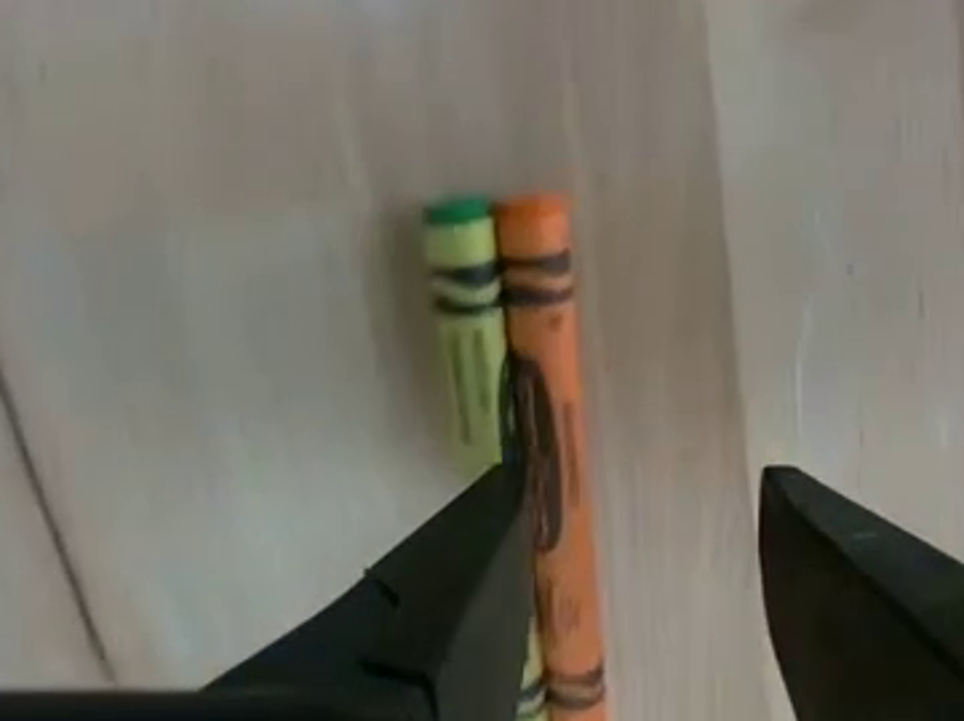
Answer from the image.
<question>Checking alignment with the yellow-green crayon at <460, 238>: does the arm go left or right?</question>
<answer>left</answer>
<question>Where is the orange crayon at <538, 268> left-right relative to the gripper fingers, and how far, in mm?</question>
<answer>left 15</answer>
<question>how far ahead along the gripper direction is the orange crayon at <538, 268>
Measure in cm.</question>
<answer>0.6</answer>
